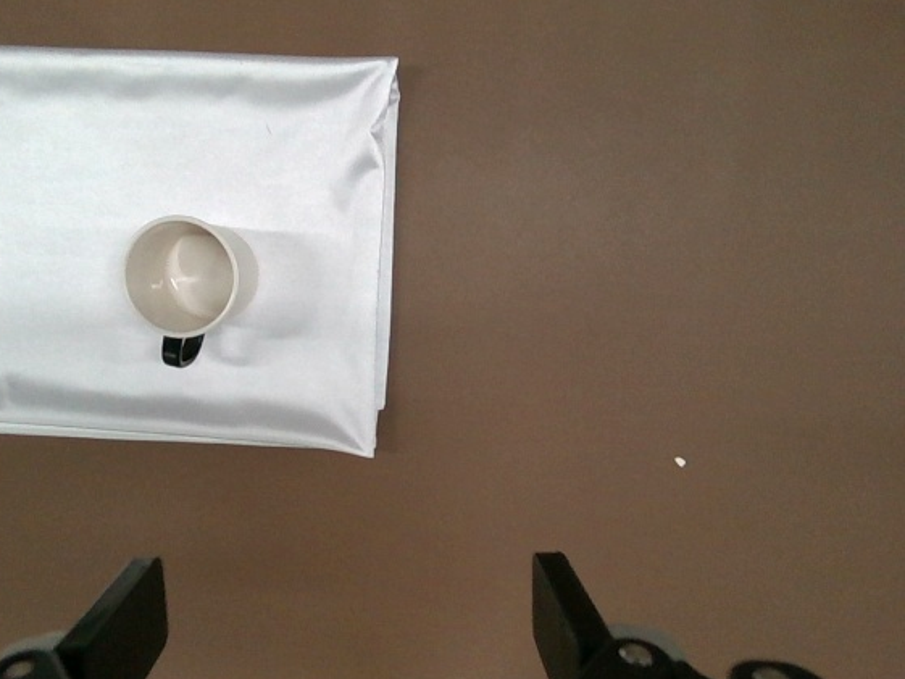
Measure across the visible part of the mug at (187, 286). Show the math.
Real size ≈ 11.1 cm
Endpoints: (134, 236), (223, 320)
Size in pixels = sqrt((223 - 134)^2 + (320 - 236)^2) = 122 px
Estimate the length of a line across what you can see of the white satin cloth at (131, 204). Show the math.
Real size ≈ 35.0 cm
Endpoints: (124, 438), (136, 53)
Size in pixels = sqrt((136 - 124)^2 + (438 - 53)^2) = 385 px
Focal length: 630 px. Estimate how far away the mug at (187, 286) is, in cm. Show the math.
Depth = focal length * real size / size in pixels = 630 * 11.1 / 122 = 57.3 cm
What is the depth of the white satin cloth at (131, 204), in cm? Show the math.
Depth = focal length * real size / size in pixels = 630 * 35.0 / 385 = 57.3 cm
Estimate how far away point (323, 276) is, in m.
0.565
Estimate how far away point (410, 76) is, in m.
0.546
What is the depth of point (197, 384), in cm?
57.8
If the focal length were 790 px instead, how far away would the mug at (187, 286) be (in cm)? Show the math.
Depth = focal length * real size / size in pixels = 790 * 11.1 / 122 = 71.9 cm
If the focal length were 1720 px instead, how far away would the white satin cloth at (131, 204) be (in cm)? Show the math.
Depth = focal length * real size / size in pixels = 1720 * 35.0 / 385 = 156.4 cm
